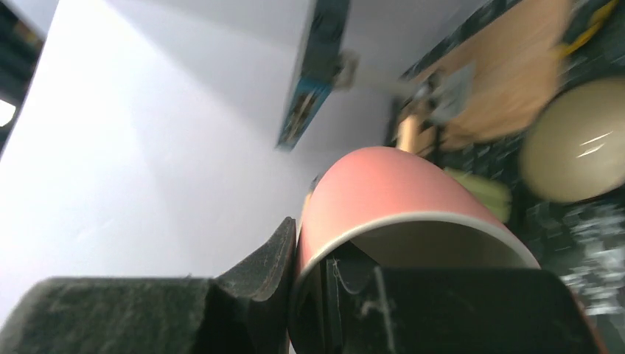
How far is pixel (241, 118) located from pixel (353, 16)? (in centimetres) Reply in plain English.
The distance from pixel (241, 118) to pixel (353, 16) is 40.1 cm.
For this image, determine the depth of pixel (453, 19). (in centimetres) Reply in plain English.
Measured from the camera, pixel (453, 19) is 67.7 cm away.
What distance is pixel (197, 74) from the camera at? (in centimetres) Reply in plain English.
Relative to the camera, pixel (197, 74) sits at a depth of 89.8 cm.
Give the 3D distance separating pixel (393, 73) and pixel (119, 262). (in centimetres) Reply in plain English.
distance from pixel (393, 73) to pixel (119, 262) is roughly 91.3 cm
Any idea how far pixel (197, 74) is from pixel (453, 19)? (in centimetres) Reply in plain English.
The straight-line distance between pixel (197, 74) and pixel (453, 19) is 66.5 cm.
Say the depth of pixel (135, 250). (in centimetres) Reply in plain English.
From the look of it, pixel (135, 250) is 82.9 cm from the camera.
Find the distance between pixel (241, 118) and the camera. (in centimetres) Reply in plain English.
Pixel (241, 118) is at a depth of 91.5 cm.
